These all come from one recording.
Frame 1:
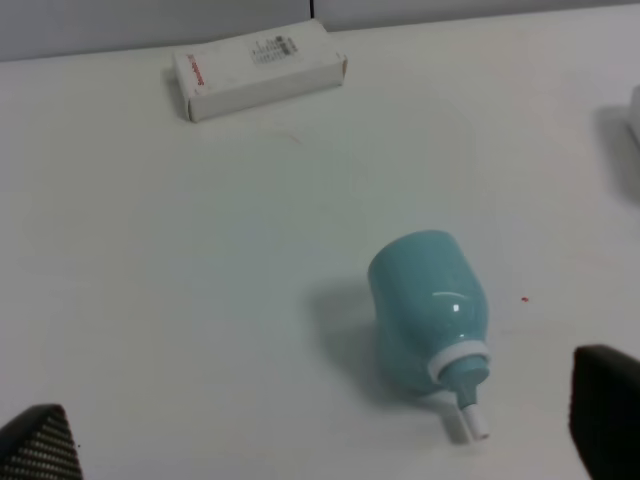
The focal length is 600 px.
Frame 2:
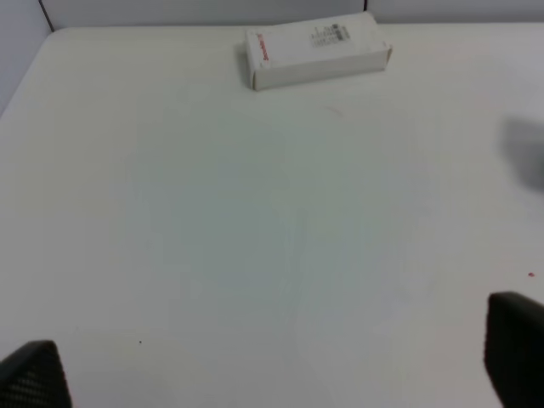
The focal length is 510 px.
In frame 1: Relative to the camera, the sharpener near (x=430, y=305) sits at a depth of 13.3 in.
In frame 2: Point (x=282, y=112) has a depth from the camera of 22.0 in.
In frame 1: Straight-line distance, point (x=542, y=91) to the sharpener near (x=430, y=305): 13.9 in.
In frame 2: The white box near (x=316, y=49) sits 22.9 in from the camera.
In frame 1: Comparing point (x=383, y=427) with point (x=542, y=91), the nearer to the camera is point (x=383, y=427).
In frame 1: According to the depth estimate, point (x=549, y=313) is 16.9 in from the camera.
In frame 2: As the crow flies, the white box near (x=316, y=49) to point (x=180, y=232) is 10.6 in.
